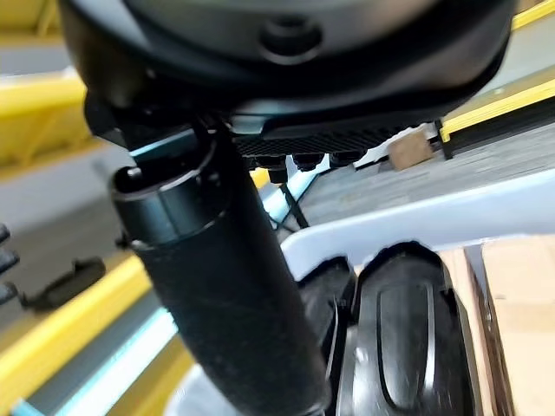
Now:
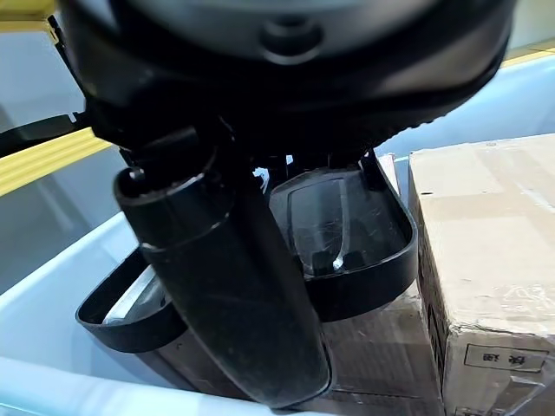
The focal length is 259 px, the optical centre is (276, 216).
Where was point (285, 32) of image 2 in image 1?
on the gripper
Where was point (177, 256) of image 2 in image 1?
on the gripper
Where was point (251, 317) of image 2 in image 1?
on the gripper
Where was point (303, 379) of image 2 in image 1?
on the gripper
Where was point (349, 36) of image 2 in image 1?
on the gripper
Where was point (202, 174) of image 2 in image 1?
on the gripper
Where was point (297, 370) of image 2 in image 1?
on the gripper
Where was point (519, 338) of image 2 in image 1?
out of view
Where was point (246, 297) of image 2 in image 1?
on the gripper
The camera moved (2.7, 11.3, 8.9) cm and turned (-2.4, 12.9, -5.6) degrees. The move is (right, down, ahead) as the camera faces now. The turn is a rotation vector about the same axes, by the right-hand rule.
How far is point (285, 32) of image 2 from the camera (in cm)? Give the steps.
In image 1: it moves with the camera, so can't triangulate
Depth ≈ 4.1 cm
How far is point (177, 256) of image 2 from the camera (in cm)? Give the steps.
In image 1: it moves with the camera, so can't triangulate
Depth ≈ 5.8 cm
